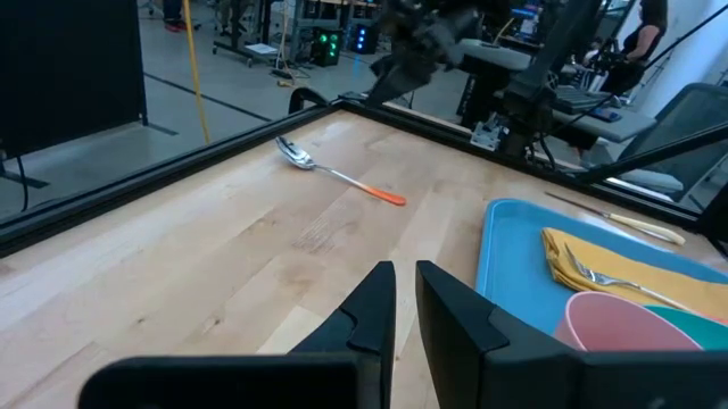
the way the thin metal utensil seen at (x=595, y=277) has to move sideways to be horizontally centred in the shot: left.
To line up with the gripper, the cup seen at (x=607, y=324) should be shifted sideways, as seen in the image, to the left.
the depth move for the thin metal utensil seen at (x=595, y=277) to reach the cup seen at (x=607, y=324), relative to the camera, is closer
